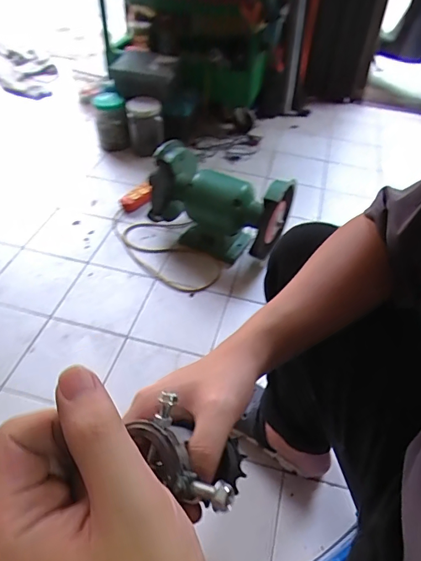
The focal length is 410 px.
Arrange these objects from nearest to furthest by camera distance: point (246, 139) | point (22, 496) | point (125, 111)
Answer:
point (22, 496) → point (125, 111) → point (246, 139)

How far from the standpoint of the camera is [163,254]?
1.155 metres

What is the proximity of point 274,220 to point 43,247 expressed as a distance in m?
0.634

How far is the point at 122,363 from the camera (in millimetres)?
896

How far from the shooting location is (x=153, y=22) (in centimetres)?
191.0

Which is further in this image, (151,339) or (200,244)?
(200,244)

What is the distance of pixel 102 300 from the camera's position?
1035mm

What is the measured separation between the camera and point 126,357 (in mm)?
904

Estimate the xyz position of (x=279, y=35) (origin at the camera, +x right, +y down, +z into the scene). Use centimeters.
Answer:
(27.7, -98.1, 165.2)

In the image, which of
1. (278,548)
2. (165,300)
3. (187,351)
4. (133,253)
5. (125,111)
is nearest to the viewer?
(278,548)

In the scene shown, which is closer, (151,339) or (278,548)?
(278,548)

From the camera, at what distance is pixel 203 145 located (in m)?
1.595

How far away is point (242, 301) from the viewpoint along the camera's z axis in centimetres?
104.0

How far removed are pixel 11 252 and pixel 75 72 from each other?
1.242m

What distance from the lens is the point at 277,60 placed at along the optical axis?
1.702 meters

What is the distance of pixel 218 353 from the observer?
11.97 inches

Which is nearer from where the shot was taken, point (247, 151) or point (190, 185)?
point (190, 185)

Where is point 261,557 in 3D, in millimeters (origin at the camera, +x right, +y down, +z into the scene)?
(84, 459, 683)

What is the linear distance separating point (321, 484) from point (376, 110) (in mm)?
1846

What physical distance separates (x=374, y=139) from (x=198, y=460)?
6.687ft

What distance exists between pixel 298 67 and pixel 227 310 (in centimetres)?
130.2

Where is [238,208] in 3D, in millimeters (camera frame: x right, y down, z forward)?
(72, -183, 1050)

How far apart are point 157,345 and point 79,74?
5.385ft
